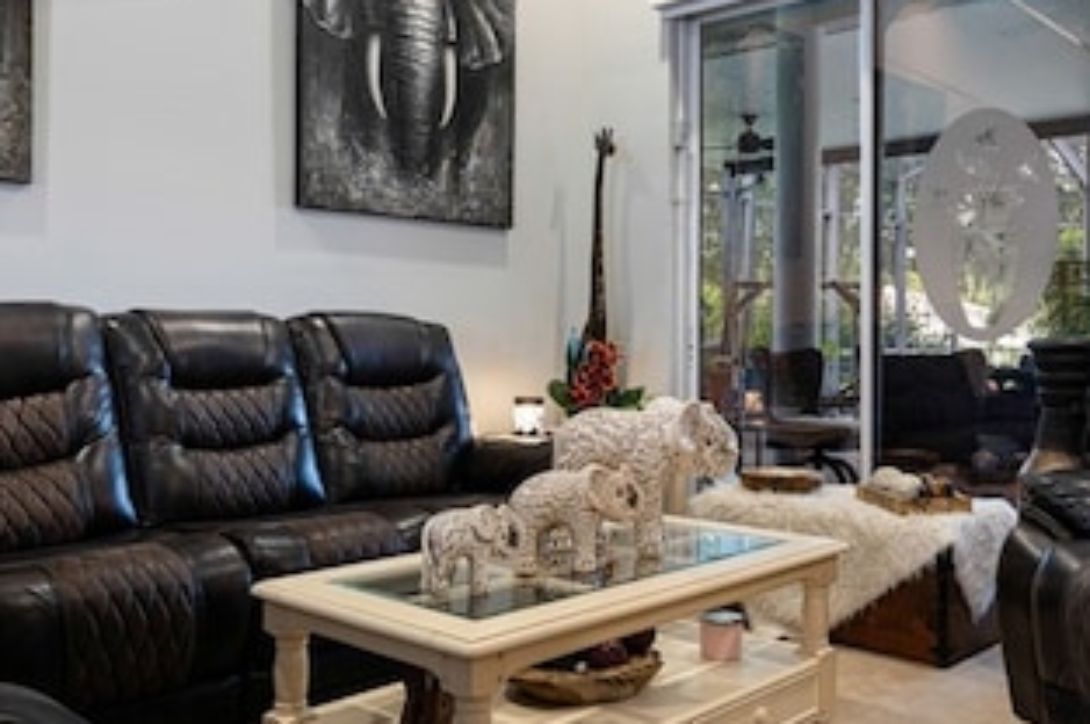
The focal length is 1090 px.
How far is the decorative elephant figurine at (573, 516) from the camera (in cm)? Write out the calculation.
Endpoints: (505, 512), (639, 512)
True size ~ 28.8 cm
Size in the image = 639 - 505 = 134 px
Distance from the camera = focal length * true size / size in the image = 1090 * 28.8 / 134 = 234.3 cm
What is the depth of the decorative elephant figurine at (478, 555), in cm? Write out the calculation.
Endpoints: (419, 550), (524, 550)
True size ~ 21.4 cm
Size in the image = 524 - 419 = 105 px
Distance from the camera = focal length * true size / size in the image = 1090 * 21.4 / 105 = 222.2 cm
